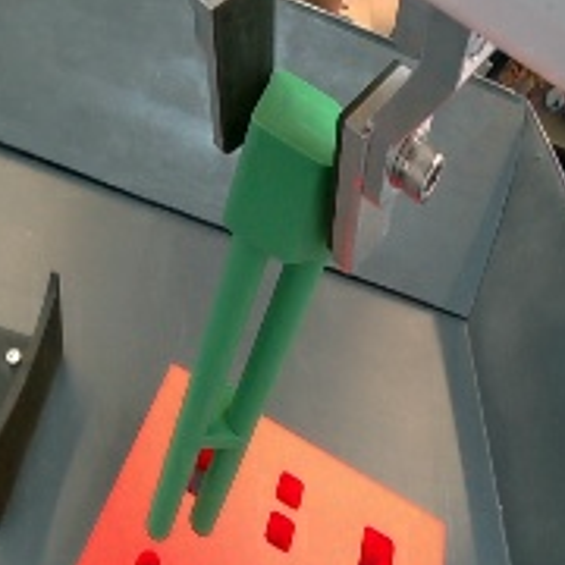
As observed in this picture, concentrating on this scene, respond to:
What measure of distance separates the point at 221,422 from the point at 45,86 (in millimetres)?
448

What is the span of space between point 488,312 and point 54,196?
481mm

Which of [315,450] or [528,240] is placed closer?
[315,450]

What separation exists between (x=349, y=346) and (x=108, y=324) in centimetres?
24.0

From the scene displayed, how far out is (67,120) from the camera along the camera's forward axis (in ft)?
1.716

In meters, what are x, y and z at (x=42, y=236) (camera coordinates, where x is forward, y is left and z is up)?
(0.474, 0.236, 0.034)

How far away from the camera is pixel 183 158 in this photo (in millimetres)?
538

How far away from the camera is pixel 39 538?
0.339 meters

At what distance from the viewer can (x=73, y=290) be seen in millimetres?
453

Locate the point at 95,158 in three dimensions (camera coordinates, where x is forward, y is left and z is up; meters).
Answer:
(0.527, 0.203, 0.101)

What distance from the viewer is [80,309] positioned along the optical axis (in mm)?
444

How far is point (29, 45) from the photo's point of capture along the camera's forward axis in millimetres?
519

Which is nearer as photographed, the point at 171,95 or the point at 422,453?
the point at 422,453

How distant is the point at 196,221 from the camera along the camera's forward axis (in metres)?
0.545

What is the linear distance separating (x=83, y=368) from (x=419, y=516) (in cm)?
28.8

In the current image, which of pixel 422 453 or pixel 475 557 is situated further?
pixel 422 453

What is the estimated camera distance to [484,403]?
0.518 m

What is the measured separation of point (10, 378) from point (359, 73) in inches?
16.78

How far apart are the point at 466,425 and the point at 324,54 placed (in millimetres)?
339

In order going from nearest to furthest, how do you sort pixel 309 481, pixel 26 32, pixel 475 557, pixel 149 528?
pixel 149 528 → pixel 309 481 → pixel 475 557 → pixel 26 32

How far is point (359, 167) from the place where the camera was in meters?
0.113

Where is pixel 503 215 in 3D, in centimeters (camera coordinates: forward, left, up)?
(58.2, -26.2, 6.0)

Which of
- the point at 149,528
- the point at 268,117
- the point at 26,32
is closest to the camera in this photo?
the point at 268,117
